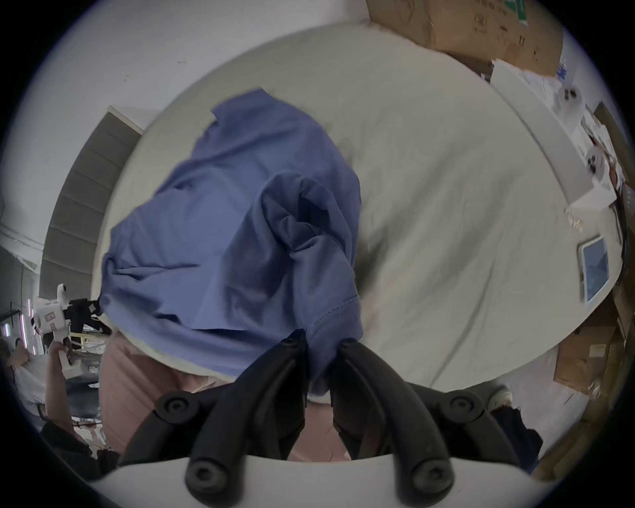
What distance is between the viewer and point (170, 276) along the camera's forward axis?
0.550 ft

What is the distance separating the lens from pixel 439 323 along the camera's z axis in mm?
117

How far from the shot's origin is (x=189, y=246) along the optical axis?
0.570ft

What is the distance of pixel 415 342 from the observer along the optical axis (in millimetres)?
119

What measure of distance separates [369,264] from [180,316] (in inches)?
7.40

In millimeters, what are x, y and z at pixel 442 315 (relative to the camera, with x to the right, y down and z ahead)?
(94, 46, 118)

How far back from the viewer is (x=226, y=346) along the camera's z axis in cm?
14.1

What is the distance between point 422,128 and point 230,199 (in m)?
0.22

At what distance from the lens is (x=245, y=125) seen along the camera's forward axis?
0.22 m

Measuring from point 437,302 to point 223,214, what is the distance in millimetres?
208

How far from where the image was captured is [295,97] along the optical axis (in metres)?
0.22

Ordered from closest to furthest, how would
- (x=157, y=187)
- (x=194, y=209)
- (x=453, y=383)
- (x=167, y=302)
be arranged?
(x=453, y=383), (x=167, y=302), (x=194, y=209), (x=157, y=187)

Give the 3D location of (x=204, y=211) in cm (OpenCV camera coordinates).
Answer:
(-12.4, -4.7, 18.0)

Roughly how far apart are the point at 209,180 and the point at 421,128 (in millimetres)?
255

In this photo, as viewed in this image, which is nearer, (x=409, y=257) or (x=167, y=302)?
(x=409, y=257)

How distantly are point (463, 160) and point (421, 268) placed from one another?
0.12 meters

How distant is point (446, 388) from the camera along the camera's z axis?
105 millimetres

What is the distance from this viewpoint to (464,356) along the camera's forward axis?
0.10m

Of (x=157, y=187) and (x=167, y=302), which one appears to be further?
(x=157, y=187)

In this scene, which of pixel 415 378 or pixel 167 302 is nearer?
pixel 415 378

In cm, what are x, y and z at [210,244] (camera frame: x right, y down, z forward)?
(-10.7, -1.0, 16.8)

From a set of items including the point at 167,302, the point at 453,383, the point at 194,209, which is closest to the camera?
the point at 453,383

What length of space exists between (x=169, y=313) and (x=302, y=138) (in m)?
0.24
